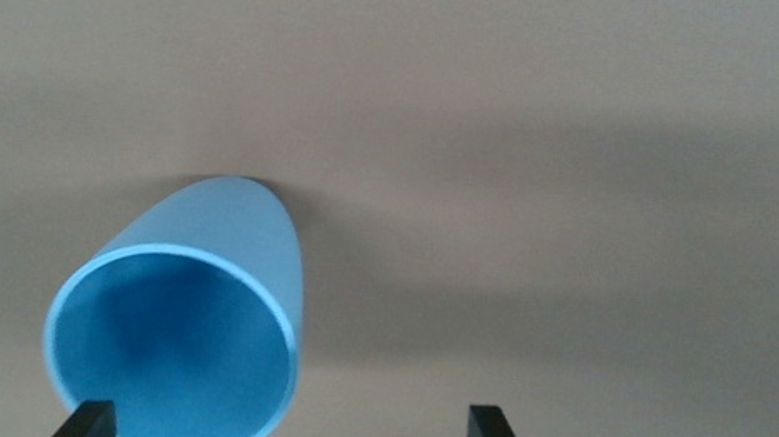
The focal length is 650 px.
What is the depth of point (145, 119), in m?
0.280
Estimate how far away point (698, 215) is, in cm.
28.8
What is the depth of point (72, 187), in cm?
29.2
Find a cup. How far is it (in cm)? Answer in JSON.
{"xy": [177, 327], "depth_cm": 26.0}
